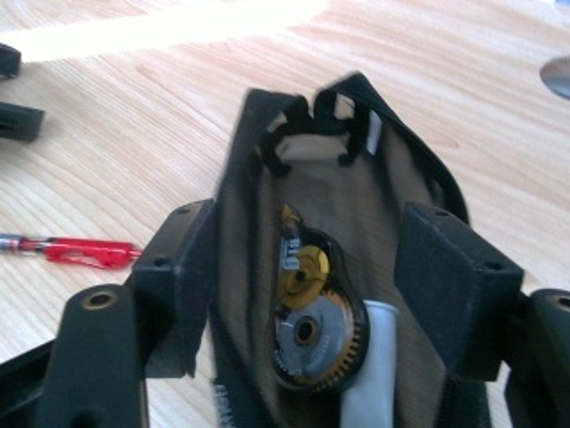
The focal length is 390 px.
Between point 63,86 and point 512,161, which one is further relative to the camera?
point 63,86

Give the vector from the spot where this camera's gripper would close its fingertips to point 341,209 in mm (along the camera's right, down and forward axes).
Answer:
(26, -9, 96)

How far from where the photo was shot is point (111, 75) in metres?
0.305

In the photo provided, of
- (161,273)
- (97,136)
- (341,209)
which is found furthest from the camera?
(97,136)

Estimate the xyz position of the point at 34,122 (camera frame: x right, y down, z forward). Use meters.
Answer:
(-0.172, -0.063, 0.257)

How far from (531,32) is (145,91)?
303mm

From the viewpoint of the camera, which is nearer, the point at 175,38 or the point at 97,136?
the point at 97,136

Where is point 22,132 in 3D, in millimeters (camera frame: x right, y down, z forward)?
(-180, -56, 256)

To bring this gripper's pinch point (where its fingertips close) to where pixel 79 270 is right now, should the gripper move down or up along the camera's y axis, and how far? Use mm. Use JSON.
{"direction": "down", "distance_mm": 25}

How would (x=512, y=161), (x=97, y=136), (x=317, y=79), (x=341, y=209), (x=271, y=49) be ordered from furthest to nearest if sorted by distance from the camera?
(x=271, y=49)
(x=317, y=79)
(x=97, y=136)
(x=512, y=161)
(x=341, y=209)

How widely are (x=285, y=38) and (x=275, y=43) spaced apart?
1.1 cm

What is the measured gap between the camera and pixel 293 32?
0.323 m

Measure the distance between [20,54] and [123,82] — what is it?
0.300ft

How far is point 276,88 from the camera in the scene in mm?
286

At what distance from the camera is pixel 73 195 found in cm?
24.2

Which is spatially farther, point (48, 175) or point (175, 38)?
point (175, 38)

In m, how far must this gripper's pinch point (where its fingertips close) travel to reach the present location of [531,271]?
0.152

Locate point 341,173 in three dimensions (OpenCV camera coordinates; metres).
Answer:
(0.031, -0.023, 0.220)

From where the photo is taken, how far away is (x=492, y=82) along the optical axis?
27.8 cm

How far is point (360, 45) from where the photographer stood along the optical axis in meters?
0.309

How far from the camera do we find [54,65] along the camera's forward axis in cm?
31.9

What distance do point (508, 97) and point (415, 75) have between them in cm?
6.3

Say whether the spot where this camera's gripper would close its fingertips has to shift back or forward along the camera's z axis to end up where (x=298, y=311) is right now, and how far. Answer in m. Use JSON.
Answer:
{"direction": "forward", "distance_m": 0.052}

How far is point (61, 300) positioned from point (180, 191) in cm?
9.0

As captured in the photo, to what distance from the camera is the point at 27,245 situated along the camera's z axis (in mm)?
212

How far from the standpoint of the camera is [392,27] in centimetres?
31.9

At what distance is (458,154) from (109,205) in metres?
0.219
